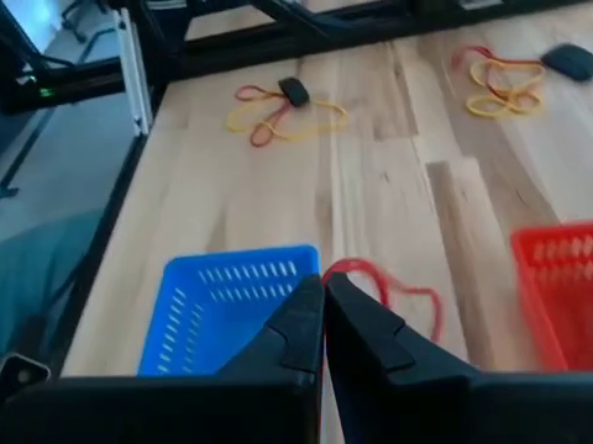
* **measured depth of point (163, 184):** 44 cm
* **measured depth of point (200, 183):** 43 cm
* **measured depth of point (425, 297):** 30 cm
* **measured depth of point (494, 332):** 27 cm
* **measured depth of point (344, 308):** 8 cm
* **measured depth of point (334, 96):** 46 cm
